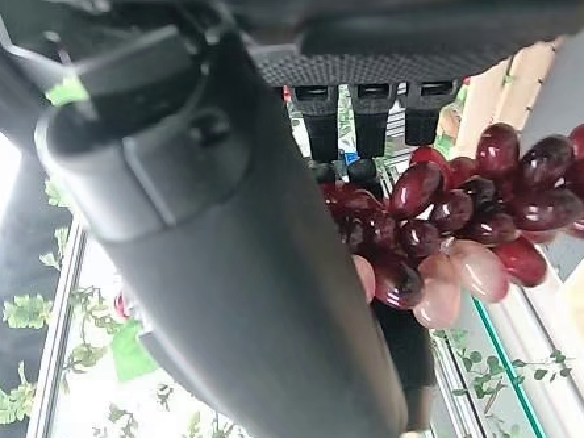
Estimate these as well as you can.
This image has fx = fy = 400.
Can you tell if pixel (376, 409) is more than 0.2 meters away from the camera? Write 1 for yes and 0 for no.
0
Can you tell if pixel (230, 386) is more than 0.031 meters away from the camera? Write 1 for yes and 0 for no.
1
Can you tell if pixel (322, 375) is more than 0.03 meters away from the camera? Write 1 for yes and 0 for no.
1
